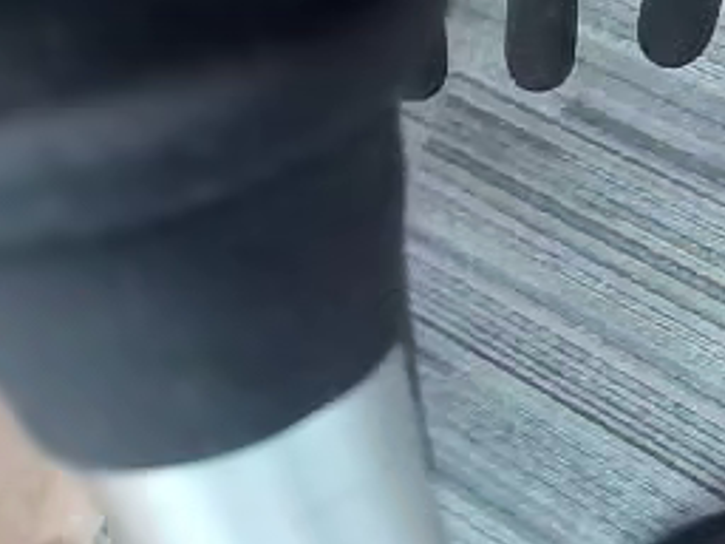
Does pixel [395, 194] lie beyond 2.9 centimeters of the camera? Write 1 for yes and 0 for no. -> 1
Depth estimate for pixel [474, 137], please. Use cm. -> 61.9 centimeters.
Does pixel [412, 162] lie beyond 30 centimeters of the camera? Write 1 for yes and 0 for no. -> 1
